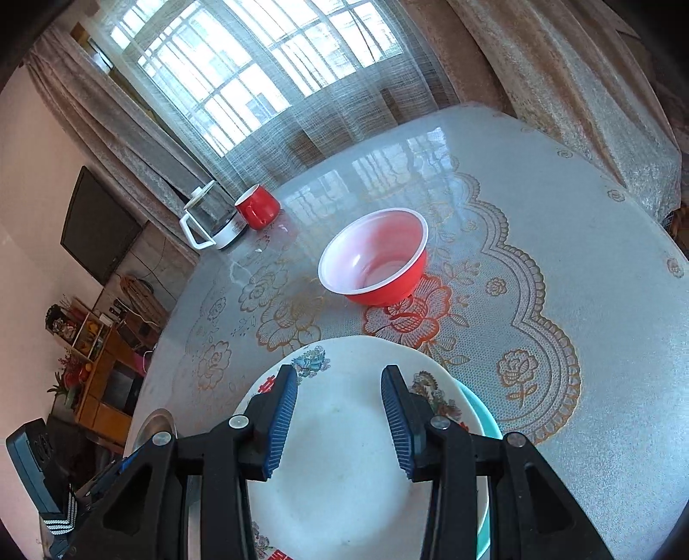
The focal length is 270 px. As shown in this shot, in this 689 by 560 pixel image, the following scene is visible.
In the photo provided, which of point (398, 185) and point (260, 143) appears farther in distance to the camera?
point (260, 143)

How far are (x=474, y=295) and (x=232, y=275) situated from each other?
476 mm

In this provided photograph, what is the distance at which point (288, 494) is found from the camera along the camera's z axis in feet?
0.55

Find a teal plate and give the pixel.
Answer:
[482,413]

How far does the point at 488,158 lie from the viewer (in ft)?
1.05

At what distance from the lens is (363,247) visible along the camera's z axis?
296mm

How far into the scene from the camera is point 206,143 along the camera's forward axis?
2.866 ft

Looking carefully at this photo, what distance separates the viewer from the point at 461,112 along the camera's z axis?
47.8 centimetres

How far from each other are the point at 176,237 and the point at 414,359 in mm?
1402

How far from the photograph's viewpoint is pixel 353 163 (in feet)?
1.87

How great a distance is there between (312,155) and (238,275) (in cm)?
70.5

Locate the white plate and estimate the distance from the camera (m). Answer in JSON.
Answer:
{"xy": [341, 465], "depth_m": 0.170}

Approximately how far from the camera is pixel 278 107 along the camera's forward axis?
3.056 feet

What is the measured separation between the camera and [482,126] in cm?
39.0

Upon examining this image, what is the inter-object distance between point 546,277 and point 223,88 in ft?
4.68

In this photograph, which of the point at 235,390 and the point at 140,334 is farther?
the point at 140,334

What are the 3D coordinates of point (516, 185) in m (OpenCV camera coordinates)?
(0.229, -0.150, 0.260)

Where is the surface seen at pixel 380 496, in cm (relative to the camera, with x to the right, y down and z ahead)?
(2.8, 13.2, 14.2)

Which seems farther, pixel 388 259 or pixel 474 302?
pixel 388 259

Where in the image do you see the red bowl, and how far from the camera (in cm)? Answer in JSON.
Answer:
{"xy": [375, 258], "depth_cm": 30.2}

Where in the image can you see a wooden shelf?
(99,370)
